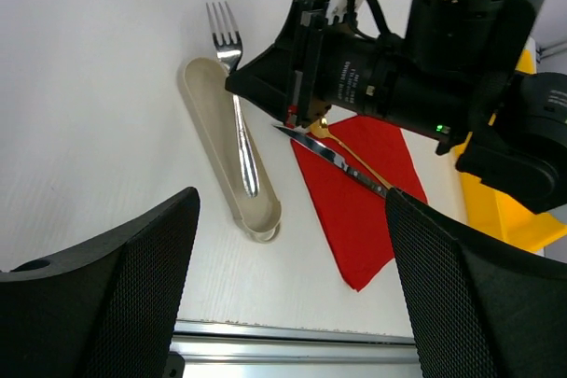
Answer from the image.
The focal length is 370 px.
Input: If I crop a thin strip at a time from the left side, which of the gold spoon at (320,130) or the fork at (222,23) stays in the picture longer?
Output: The gold spoon
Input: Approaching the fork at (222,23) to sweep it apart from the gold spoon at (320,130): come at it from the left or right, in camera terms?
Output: Right
